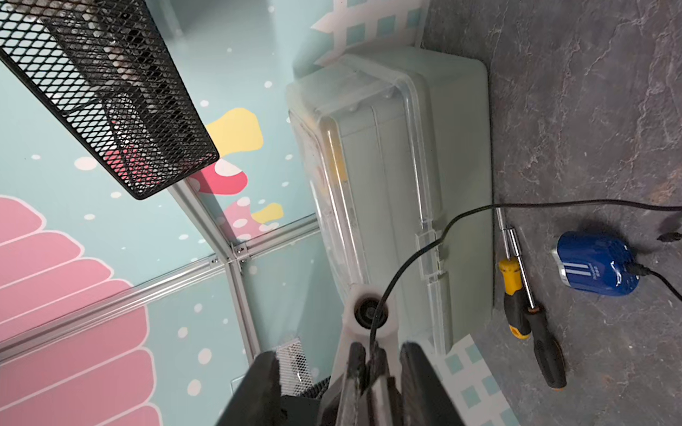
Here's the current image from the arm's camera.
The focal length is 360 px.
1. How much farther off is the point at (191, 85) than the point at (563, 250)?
114 mm
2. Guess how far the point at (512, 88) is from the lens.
397 mm
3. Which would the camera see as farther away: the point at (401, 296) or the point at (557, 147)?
The point at (401, 296)
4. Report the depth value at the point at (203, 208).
695 mm
